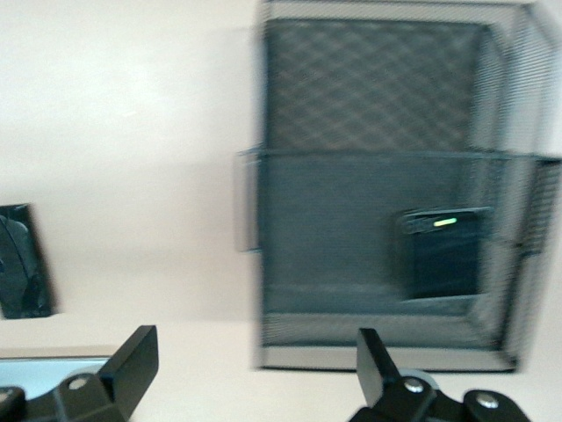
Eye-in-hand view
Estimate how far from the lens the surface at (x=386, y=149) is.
41cm
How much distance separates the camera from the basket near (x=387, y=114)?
40cm
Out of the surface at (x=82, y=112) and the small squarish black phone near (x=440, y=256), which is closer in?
The small squarish black phone near (x=440, y=256)
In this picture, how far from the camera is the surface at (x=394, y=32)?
37cm
